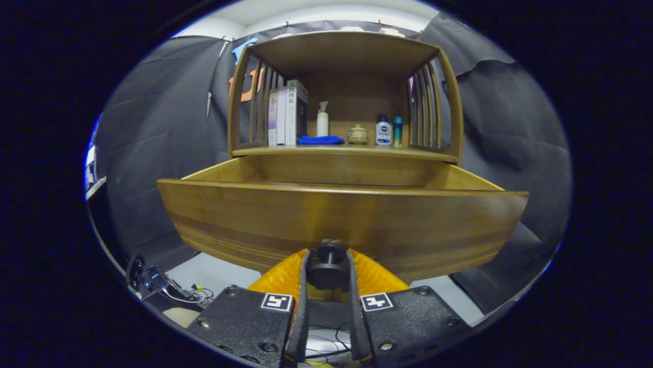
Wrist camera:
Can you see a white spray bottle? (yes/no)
yes
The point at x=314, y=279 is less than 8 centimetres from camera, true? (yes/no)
no
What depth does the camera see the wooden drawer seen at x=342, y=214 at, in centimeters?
13.1 centimetres
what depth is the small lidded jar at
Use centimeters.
54.9 centimetres
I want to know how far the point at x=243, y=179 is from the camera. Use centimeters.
35.3 centimetres
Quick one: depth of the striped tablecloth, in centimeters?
No striped tablecloth in view, so I can't say.
